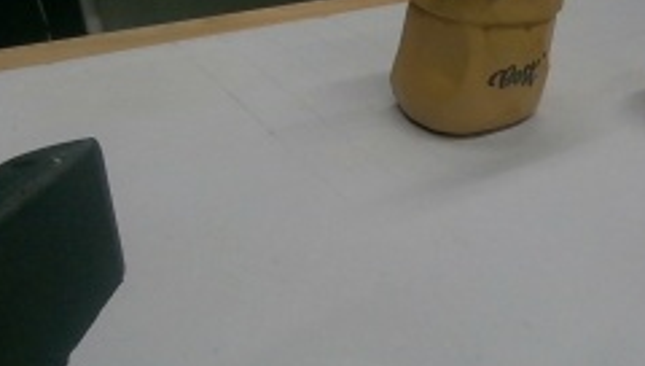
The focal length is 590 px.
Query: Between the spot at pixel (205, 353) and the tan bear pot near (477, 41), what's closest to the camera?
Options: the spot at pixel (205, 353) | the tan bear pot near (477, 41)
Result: the spot at pixel (205, 353)
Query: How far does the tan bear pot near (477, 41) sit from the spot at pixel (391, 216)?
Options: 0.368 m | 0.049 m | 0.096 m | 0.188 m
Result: 0.096 m
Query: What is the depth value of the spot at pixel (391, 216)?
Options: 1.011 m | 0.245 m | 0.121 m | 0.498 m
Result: 0.245 m
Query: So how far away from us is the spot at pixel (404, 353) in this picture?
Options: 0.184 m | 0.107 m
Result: 0.184 m
